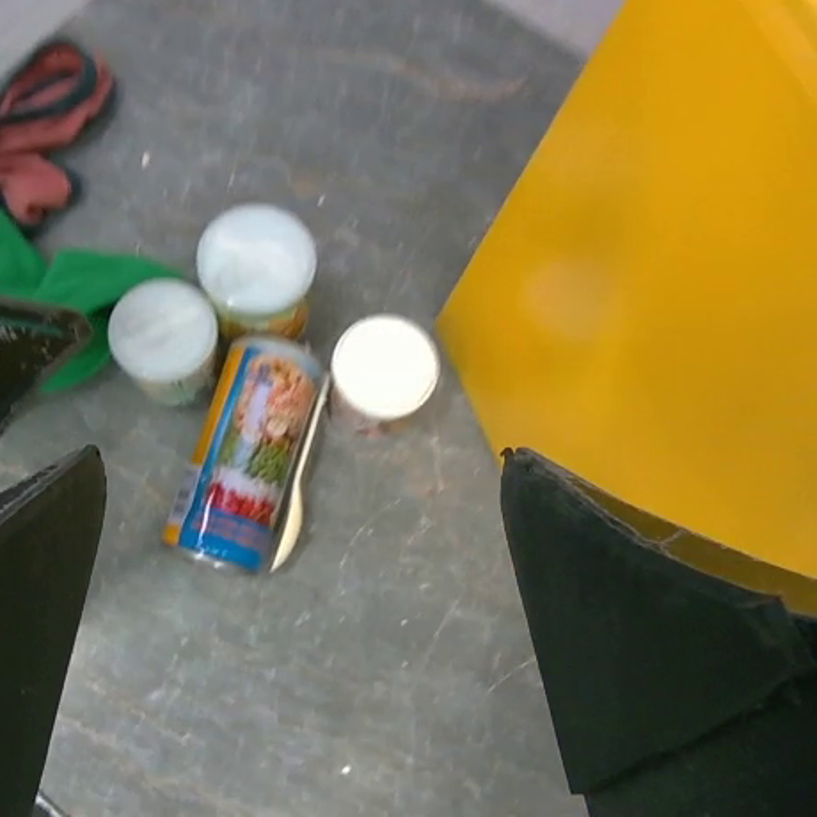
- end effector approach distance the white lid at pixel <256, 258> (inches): 10
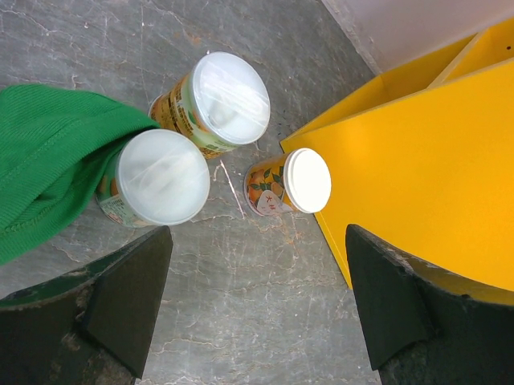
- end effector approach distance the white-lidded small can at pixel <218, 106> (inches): 5
